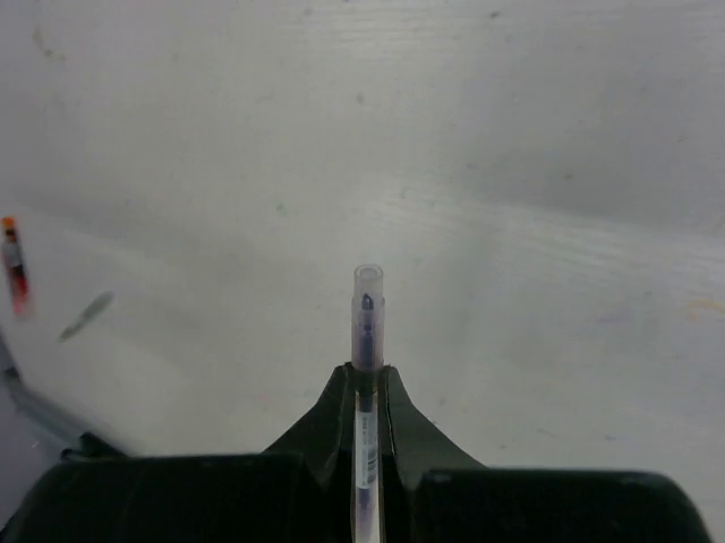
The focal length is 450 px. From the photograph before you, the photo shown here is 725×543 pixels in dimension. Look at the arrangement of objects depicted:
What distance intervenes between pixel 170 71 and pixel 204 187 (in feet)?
0.242

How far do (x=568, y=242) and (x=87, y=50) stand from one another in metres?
0.337

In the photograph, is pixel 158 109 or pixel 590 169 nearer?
pixel 590 169

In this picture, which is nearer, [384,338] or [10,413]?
[384,338]

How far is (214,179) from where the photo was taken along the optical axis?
298mm

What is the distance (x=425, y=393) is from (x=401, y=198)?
127mm

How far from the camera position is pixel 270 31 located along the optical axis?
0.766 feet

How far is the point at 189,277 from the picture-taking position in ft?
1.168

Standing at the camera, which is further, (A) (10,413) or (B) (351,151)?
(A) (10,413)

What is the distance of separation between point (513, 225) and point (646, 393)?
0.346 ft

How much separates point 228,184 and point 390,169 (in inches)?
4.76

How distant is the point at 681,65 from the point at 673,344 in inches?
4.65

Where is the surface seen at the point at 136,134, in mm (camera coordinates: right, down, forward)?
(-169, -104, 317)

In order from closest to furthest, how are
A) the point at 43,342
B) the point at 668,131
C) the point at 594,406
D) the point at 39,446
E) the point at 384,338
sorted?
the point at 668,131, the point at 594,406, the point at 384,338, the point at 43,342, the point at 39,446

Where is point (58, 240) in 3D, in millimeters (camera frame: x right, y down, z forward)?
(-310, -38, 436)

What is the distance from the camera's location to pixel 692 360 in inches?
7.87

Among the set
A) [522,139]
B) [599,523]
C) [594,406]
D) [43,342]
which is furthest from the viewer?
[43,342]

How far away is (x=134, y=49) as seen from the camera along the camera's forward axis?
0.935 feet

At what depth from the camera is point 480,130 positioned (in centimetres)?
20.4

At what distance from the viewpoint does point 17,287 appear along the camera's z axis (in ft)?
1.702

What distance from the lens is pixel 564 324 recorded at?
0.222m

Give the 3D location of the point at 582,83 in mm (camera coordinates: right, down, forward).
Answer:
(85, -79, 177)

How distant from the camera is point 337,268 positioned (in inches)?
10.96
